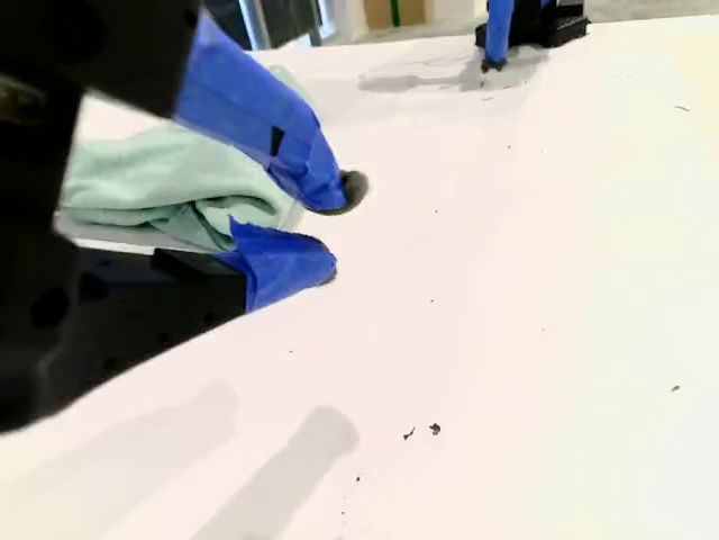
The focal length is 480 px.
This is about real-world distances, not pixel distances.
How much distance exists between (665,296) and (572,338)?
0.148 ft

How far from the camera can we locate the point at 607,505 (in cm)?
12.2

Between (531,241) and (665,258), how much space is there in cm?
5.4

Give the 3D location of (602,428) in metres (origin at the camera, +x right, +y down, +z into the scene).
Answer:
(0.062, 0.053, 0.141)

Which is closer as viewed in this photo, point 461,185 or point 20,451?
point 20,451

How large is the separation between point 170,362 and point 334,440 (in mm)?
76

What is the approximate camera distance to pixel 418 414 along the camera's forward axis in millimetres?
151

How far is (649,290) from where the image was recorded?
0.625ft

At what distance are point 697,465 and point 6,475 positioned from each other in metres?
0.19

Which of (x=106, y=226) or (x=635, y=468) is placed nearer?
(x=635, y=468)

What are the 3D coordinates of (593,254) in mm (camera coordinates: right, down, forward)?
(92, -3, 215)

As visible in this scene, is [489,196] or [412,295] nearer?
[412,295]

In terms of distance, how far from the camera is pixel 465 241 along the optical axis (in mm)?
235

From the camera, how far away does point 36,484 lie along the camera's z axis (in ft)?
0.47

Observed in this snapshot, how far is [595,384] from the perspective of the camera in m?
0.15

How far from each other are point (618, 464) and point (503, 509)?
0.112 ft

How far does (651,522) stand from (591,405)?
0.118 feet

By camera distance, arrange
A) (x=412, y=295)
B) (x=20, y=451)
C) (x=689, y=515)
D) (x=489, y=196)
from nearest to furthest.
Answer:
(x=689, y=515) < (x=20, y=451) < (x=412, y=295) < (x=489, y=196)

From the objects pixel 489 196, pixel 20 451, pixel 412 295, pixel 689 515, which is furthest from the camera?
pixel 489 196

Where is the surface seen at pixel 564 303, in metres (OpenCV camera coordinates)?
(0.070, 0.018, 0.189)

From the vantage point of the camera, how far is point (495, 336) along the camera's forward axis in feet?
0.58

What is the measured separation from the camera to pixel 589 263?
0.21 metres

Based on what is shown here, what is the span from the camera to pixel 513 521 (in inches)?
4.76
